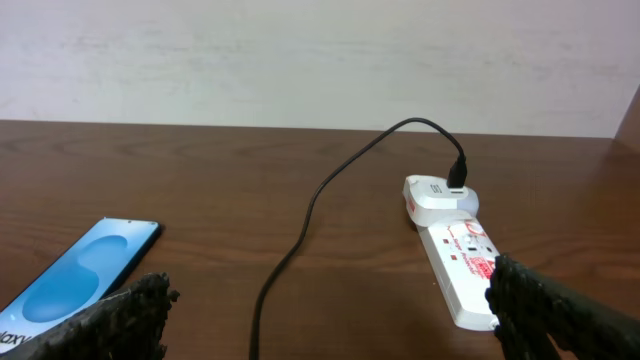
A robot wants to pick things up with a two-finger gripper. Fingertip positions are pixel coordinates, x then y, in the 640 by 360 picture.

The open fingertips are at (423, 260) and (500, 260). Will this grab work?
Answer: Yes

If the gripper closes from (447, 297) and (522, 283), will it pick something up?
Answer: No

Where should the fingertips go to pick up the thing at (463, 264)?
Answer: [[420, 247], [497, 241]]

